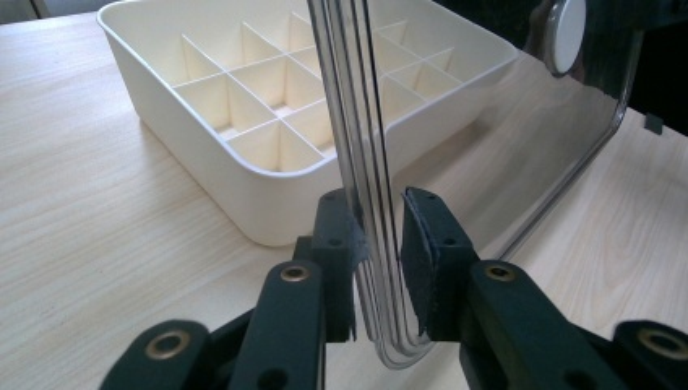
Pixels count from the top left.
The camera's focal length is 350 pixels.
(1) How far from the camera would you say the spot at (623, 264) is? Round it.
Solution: approximately 28 cm
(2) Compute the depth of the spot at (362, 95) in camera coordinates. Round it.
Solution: approximately 7 cm
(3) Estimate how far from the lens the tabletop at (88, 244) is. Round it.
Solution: approximately 20 cm
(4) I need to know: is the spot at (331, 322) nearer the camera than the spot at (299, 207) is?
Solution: yes
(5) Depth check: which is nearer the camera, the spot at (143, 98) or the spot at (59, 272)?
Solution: the spot at (59, 272)
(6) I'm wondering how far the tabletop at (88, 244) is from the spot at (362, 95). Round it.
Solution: approximately 21 cm
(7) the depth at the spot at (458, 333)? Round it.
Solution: approximately 8 cm
